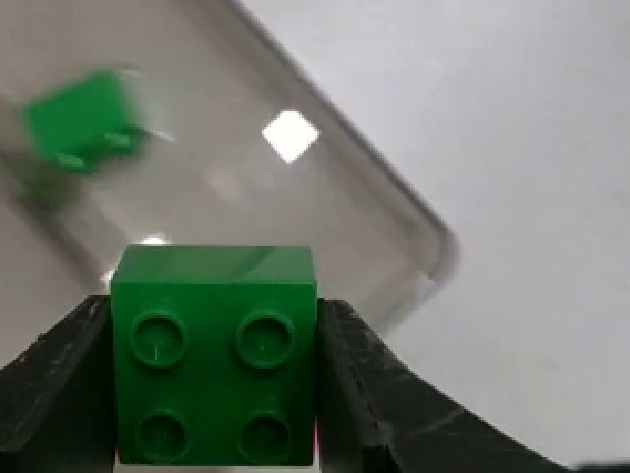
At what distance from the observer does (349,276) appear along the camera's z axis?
0.288 m

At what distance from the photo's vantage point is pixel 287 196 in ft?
0.942

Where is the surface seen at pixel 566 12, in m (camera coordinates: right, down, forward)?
(0.081, -0.073, 0.287)

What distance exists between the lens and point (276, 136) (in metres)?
0.287

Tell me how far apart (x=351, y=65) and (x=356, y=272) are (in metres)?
0.068

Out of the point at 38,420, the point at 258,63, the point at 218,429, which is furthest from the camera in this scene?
the point at 258,63

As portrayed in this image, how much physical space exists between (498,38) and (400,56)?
0.032 metres

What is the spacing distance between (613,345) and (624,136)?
0.221 ft

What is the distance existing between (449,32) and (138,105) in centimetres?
10.5

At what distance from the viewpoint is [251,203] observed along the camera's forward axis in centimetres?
28.7

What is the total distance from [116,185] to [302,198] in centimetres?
6.2

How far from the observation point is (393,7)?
0.940 feet

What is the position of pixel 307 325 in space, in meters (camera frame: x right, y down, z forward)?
(-0.001, 0.013, 0.127)

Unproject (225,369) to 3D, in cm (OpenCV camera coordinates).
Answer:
(-1.3, 1.9, 12.7)

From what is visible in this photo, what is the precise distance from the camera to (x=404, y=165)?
11.31 inches

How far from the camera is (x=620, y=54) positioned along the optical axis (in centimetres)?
28.7

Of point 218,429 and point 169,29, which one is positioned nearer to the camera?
point 218,429

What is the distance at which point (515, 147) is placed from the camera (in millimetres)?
287

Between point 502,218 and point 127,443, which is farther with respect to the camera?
point 502,218

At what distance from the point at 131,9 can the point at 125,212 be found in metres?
0.068

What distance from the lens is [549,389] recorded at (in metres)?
0.289

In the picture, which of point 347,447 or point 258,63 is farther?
point 258,63

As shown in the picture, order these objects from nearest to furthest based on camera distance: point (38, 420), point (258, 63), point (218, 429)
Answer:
point (38, 420) < point (218, 429) < point (258, 63)
